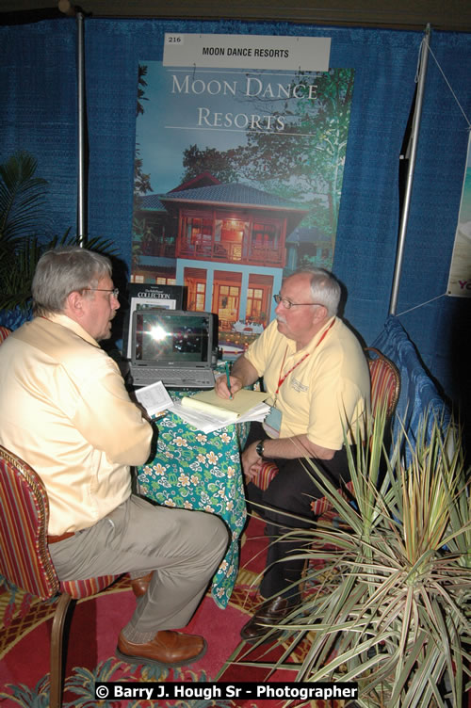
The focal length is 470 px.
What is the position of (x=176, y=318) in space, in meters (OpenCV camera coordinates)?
(-0.29, -0.17, 2.31)

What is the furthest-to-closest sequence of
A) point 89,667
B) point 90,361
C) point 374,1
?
point 374,1, point 89,667, point 90,361

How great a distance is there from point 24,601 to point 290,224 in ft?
8.18

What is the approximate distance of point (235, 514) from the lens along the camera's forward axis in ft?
5.97

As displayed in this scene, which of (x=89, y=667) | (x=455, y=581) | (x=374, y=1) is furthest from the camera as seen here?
(x=374, y=1)

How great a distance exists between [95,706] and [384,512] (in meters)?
1.19

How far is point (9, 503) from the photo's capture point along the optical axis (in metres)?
1.23

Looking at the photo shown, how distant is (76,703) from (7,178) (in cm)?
281

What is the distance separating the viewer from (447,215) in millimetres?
2936

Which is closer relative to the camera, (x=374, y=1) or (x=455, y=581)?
(x=455, y=581)

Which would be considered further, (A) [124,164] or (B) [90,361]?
(A) [124,164]

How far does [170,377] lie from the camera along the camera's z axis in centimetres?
219

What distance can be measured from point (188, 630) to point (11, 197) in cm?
268

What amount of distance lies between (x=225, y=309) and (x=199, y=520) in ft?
6.05

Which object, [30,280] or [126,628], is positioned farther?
[30,280]

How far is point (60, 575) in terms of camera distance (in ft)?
4.62

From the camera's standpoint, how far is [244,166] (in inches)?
119

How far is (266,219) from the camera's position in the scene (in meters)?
3.06

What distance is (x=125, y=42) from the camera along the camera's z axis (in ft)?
9.68

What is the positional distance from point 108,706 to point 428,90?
3389mm

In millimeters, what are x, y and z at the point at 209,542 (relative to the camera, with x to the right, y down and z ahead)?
(-88, 642, 1595)

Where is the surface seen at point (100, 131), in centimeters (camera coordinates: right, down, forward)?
(-89, -147, 310)

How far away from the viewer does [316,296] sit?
1987 mm
